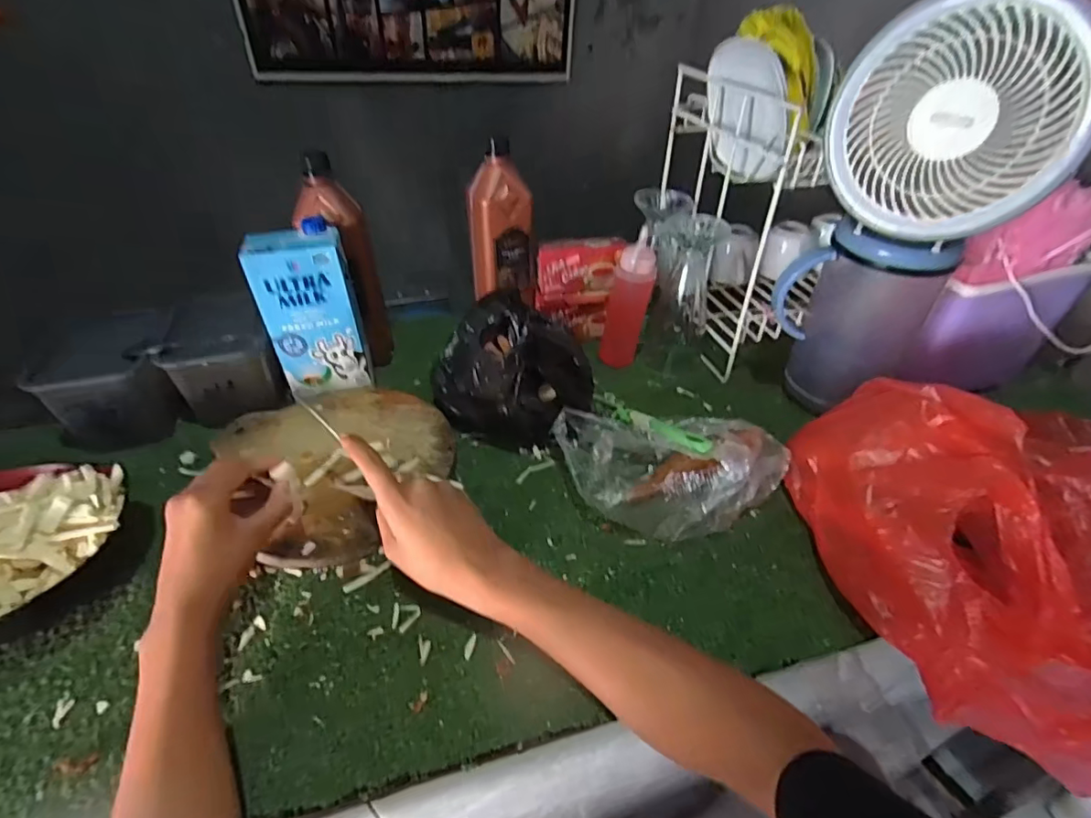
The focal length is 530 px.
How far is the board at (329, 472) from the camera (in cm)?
57.8
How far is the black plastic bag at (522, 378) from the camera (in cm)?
57.5
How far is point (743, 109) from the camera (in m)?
0.599
